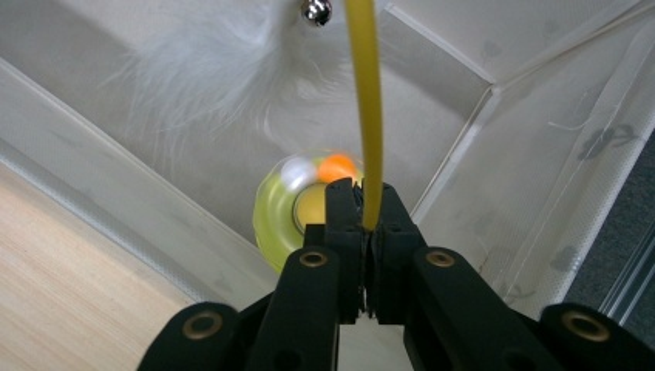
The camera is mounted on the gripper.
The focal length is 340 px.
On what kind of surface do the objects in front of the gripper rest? They rest on the pale floor of a light-coloured, fabric-like container with raised sides.
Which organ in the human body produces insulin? The pancreas
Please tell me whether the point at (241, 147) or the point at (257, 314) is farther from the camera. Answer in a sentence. From the camera's viewpoint, the farther of the point at (241, 147) and the point at (257, 314) is the point at (241, 147).
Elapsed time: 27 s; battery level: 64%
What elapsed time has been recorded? 27 seconds
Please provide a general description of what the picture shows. The picture shows a black gripper with a yellow strip between its jaws, above a pale container holding a yellow-green round object with white and orange balls, along with fluffy white material and a shiny metallic ball.
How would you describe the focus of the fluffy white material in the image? The fluffy white material appears rather soft and lacks crisp detail.
